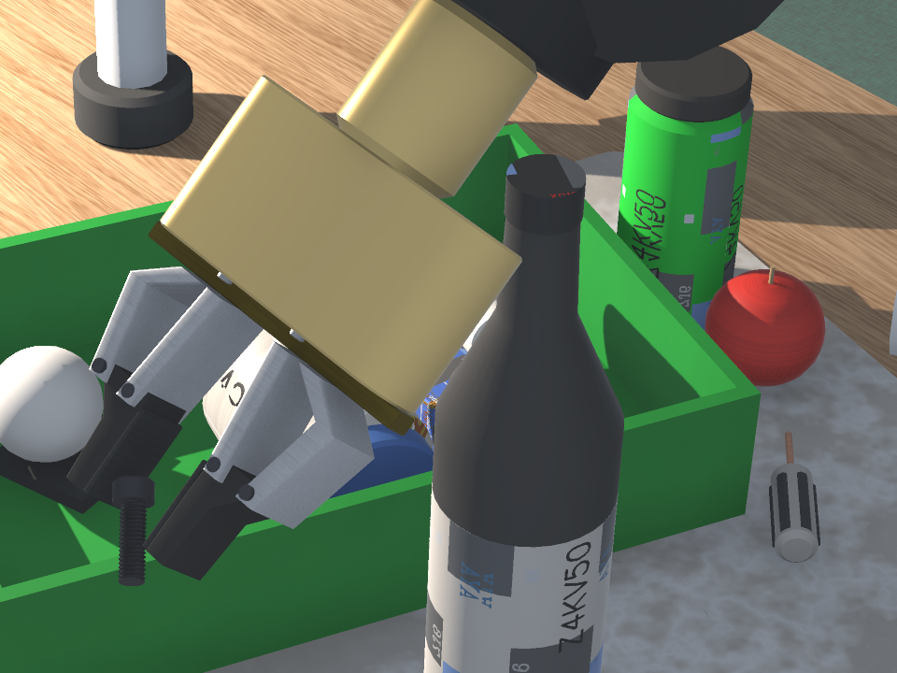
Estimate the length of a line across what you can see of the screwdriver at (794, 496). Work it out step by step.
True size ≈ 2.3 cm
Edges: (769, 498), (816, 495)
Apparent size = √((816 − 769)² + (498 − 495)²) = 47 px
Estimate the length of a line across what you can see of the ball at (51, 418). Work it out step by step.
True size ≈ 5.5 cm
Edges: (51, 346), (51, 461)
Apparent size = 461 − 346 = 115 px
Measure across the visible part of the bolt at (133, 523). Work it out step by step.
True size ≈ 3.2 cm
Edges: (133, 475), (133, 585)
Apparent size = 585 − 475 = 110 px
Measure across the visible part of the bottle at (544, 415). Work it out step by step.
True size ≈ 7.5 cm
Edges: (436, 411), (623, 419)
Apparent size = √((623 − 436)² + (419 − 411)²) = 187 px
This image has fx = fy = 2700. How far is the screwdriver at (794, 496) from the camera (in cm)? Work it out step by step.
Distance = focal length × true size ÷ apparent size = 2700 × 2.3 ÷ 47 = 132.1 cm
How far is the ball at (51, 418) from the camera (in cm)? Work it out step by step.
Distance = focal length × true size ÷ apparent size = 2700 × 5.5 ÷ 115 = 129.1 cm
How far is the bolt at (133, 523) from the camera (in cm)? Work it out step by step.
Distance = focal length × true size ÷ apparent size = 2700 × 3.2 ÷ 110 = 78.5 cm
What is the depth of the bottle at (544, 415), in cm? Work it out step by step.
Distance = focal length × true size ÷ apparent size = 2700 × 7.5 ÷ 187 = 108.3 cm
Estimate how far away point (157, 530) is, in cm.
77.5
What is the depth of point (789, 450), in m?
1.350
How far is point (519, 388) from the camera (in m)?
1.045
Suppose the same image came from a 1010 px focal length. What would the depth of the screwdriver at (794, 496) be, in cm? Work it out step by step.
Distance = focal length × true size ÷ apparent size = 1010 × 2.3 ÷ 47 = 49.4 cm
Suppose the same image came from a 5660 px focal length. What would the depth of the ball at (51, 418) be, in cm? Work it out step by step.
Distance = focal length × true size ÷ apparent size = 5660 × 5.5 ÷ 115 = 270.7 cm
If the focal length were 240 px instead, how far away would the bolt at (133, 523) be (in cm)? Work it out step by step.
Distance = focal length × true size ÷ apparent size = 240 × 3.2 ÷ 110 = 7.0 cm
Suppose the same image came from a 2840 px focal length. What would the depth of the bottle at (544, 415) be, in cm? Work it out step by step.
Distance = focal length × true size ÷ apparent size = 2840 × 7.5 ÷ 187 = 113.9 cm
